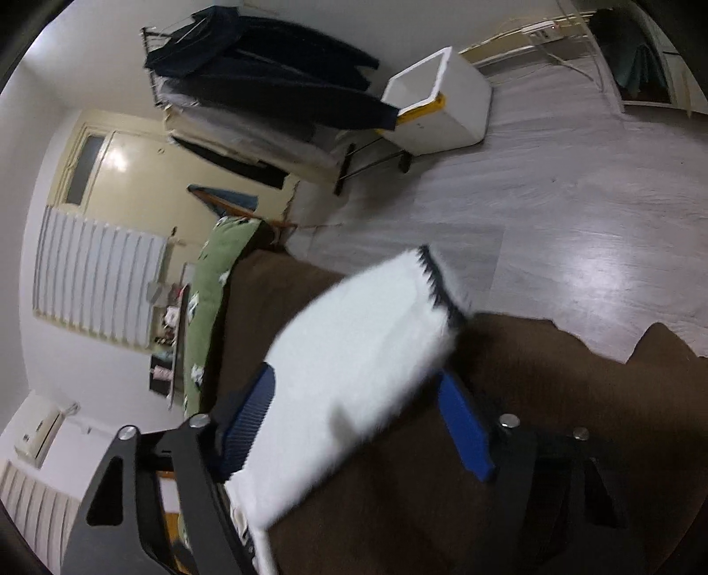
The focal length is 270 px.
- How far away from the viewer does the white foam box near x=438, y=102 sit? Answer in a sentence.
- The white foam box near x=438, y=102 sits about 21.2 inches away.
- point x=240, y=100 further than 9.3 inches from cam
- yes
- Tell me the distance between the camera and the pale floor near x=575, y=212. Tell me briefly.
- Around 15.9 inches.
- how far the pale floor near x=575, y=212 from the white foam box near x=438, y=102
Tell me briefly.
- Looks like 16.7 inches.
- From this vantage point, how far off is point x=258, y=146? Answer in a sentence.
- It's about 31.0 inches away.
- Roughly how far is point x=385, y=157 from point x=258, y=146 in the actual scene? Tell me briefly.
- About 20.8 inches.
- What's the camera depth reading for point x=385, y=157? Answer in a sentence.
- The depth is 41.0 inches.
